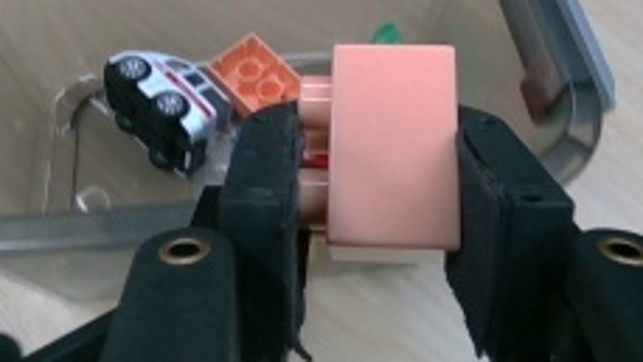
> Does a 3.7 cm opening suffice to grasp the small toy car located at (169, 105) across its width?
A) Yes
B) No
B) No
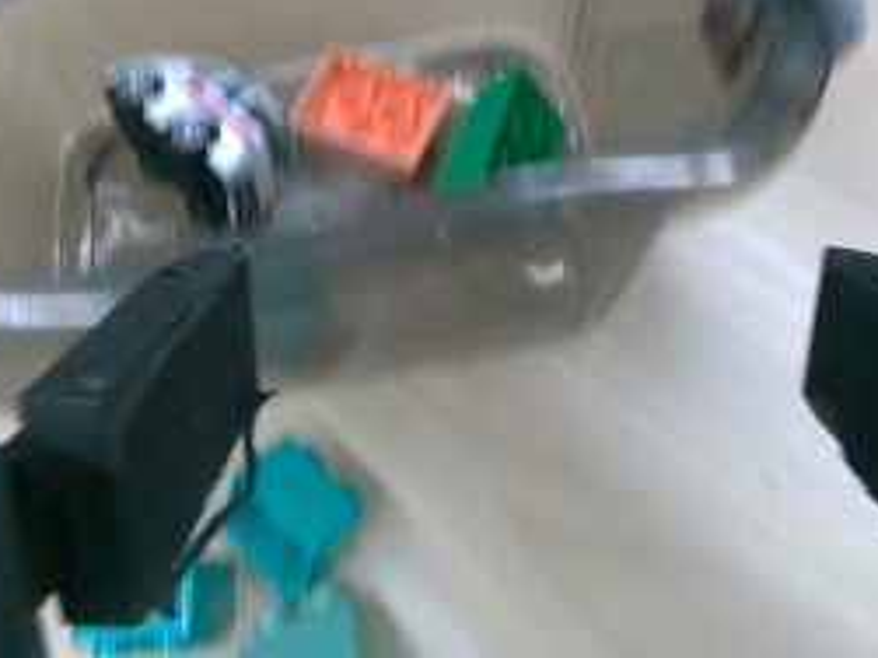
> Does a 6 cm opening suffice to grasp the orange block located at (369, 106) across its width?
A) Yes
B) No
A) Yes
